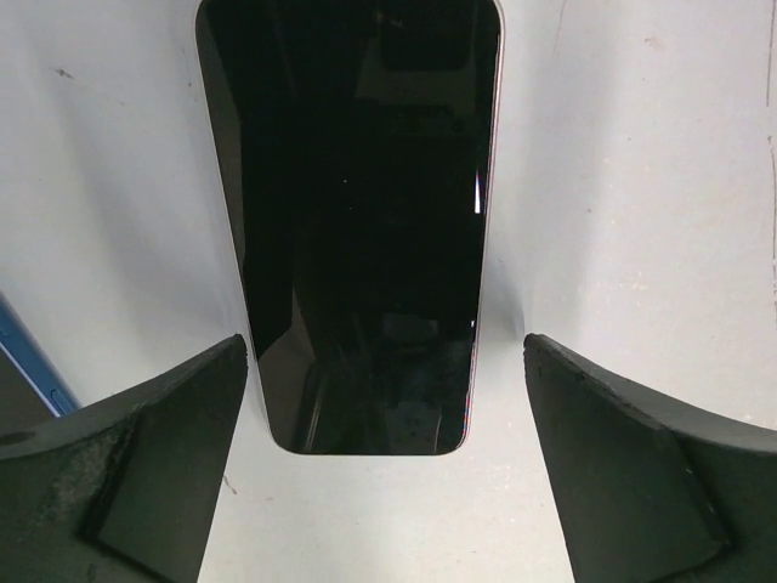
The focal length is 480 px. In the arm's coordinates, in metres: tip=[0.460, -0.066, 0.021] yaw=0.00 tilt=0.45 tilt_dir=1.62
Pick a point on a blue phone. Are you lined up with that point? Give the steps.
Blue phone: pixel (17, 345)
Going straight down, the gripper lands at: (387, 346)
Gap right in the image: about -0.120 m
Gap up in the image: about 0.001 m
Image right, in the arm's axes = (cos(yaw), sin(yaw)) = (cos(0.00), sin(0.00)) = (1.000, 0.000)
Image up, in the arm's axes = (-sin(yaw), cos(yaw)) = (0.000, 1.000)
Move = gap right * image right + gap up * image up = -0.120 * (1.000, 0.000) + 0.001 * (0.000, 1.000) = (-0.120, 0.001) m
Target = tip + move = (0.460, -0.066) + (-0.120, 0.001) = (0.340, -0.065) m
Distance to move = sqrt((-0.120)^2 + 0.001^2) = 0.120 m
Lined up (within 0.02 m)? 0.120 >= 0.02, so no
